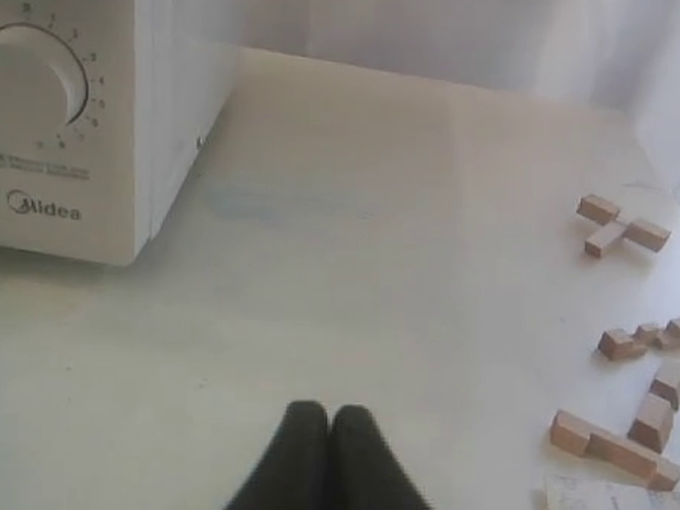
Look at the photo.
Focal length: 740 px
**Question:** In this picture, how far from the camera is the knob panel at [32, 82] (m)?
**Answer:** Roughly 0.313 m

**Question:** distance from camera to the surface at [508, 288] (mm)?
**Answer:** Roughly 437 mm

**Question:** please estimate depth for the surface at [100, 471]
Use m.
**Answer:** Roughly 0.298 m

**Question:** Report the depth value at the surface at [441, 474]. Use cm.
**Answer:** Roughly 31.7 cm

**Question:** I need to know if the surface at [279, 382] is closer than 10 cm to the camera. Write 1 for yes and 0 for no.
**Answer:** 0

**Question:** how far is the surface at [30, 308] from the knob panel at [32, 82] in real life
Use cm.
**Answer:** Roughly 12.1 cm

